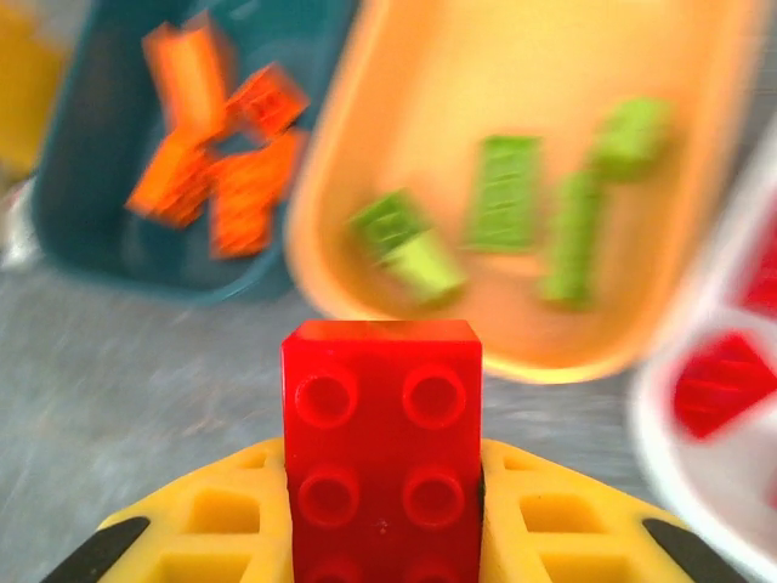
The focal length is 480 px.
### If the small green lego @ (508, 175) were perfectly sharp in this shot, would any blur on the red studded plastic lego brick @ (381, 395) come from it being behind the focus or in front of the focus? Answer in JSON.
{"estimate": "in front of the focus"}

### A laser rangefinder at the camera fires one pulse that strikes both the red studded plastic lego brick @ (381, 395) and the small green lego @ (508, 175). Does the reflection off the red studded plastic lego brick @ (381, 395) come back later? Answer in JSON.
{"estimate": "no"}

### In the camera view, does sliding the small green lego @ (508, 175) away from the red studded plastic lego brick @ (381, 395) mean moving it right or left? Answer in JSON.
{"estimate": "right"}

### With only leftward moves allowed in the camera's view, which of the red studded plastic lego brick @ (381, 395) or the small green lego @ (508, 175) should be moved to close the gap between them? Answer in JSON.
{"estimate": "the small green lego"}

